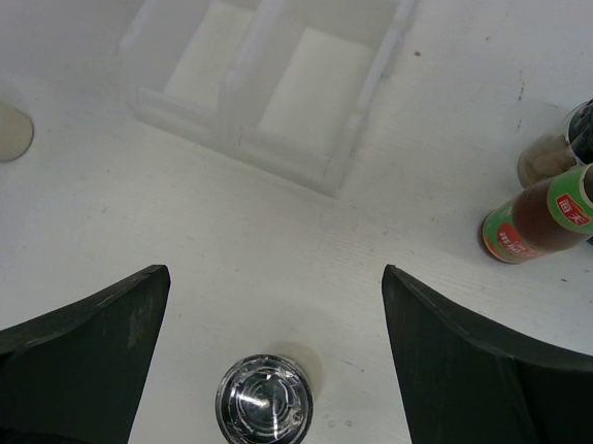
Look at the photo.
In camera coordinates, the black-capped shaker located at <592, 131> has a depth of 288 millimetres.
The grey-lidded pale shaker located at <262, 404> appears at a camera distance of 246 millimetres.
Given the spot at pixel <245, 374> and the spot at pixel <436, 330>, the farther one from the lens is the spot at pixel <245, 374>.
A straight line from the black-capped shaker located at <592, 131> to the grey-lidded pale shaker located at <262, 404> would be 294 millimetres long.
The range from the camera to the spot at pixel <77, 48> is 485 millimetres.
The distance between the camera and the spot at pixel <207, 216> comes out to 420 millimetres.
